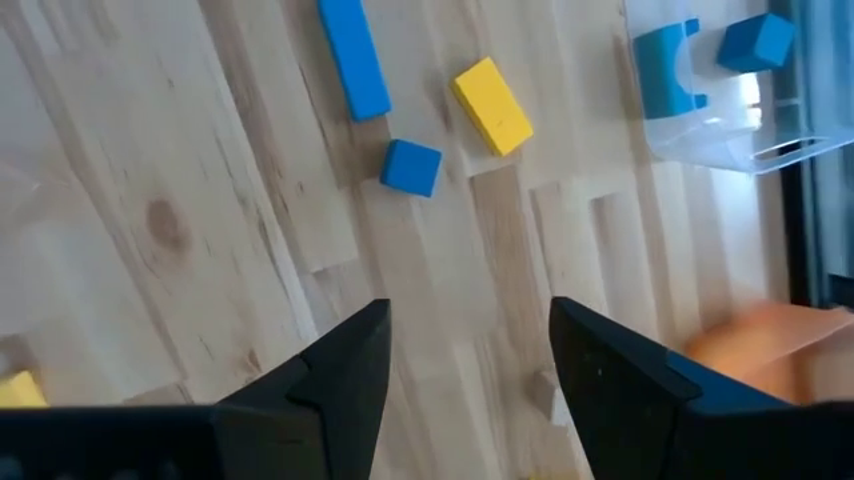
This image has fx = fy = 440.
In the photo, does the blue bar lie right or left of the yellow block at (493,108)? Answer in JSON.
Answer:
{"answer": "left"}
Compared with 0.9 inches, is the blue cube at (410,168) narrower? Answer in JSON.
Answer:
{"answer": false}
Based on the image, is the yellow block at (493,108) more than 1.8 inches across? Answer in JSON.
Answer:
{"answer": false}
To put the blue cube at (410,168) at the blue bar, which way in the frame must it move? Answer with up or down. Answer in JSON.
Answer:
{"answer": "up"}
